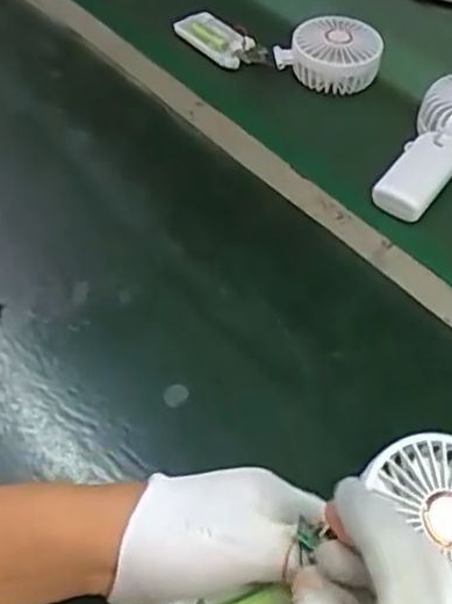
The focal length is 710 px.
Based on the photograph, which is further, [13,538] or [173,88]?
[173,88]

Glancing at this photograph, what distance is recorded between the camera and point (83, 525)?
0.350 meters

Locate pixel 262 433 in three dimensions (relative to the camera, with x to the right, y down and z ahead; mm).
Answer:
(24, 84, 462)

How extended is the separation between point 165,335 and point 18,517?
177 mm

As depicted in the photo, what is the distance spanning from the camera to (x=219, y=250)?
0.538m

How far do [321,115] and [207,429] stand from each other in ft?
1.099

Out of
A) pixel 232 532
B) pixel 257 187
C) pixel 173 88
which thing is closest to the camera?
pixel 232 532

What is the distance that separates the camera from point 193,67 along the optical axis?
72.3 cm

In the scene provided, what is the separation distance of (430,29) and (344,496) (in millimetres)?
639

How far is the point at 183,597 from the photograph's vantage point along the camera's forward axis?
0.348 meters

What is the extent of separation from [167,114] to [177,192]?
0.092 meters

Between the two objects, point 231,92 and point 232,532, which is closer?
point 232,532

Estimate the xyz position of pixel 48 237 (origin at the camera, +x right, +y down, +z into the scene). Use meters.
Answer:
(-0.136, -0.050, 0.550)

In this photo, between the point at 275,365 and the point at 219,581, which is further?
the point at 275,365

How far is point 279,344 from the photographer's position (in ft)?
1.639

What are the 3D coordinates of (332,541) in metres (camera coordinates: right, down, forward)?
(0.049, 0.108, 0.324)

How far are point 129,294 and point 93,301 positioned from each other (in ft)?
0.085

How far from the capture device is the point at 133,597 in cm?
35.5

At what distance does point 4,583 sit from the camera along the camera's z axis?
353 mm

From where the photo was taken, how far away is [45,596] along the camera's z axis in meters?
0.366

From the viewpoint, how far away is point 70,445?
18.16 inches

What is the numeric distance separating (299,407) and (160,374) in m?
0.095

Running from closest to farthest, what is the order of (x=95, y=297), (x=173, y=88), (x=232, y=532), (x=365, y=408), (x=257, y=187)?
(x=232, y=532) → (x=365, y=408) → (x=95, y=297) → (x=257, y=187) → (x=173, y=88)
